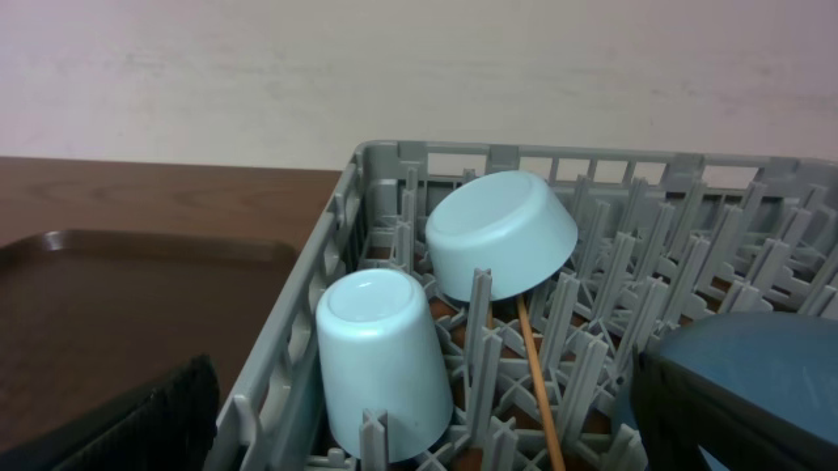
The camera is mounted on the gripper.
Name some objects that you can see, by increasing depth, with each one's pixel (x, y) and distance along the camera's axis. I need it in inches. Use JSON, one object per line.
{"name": "light blue cup", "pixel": [380, 348], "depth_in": 7.7}
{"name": "wooden chopstick", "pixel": [551, 438], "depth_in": 9.4}
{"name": "dark brown tray", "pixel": [87, 318], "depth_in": 13.6}
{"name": "gray dish rack", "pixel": [668, 241], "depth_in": 16.3}

